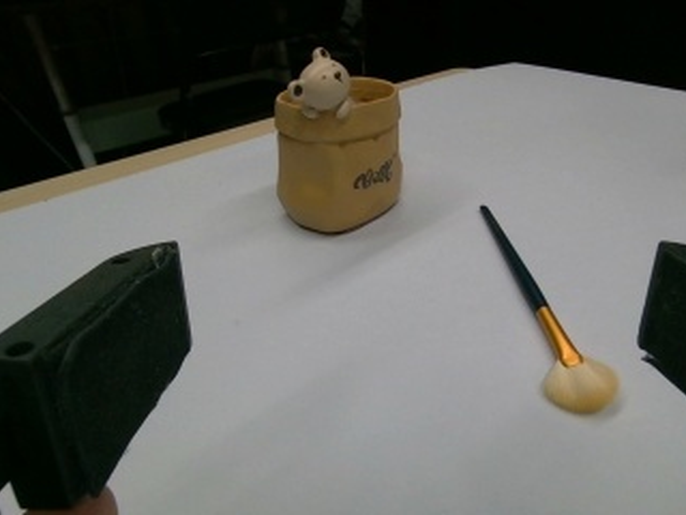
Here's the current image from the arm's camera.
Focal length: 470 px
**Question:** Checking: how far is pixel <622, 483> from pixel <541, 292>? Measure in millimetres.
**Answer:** 96 mm

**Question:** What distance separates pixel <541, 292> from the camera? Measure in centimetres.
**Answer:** 22.4 cm

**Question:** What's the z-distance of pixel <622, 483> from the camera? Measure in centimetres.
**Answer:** 14.9 cm

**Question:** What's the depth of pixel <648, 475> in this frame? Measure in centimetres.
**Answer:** 15.0 cm

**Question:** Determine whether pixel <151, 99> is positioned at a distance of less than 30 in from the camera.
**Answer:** No

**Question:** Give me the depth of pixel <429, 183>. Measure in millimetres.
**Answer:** 347 mm

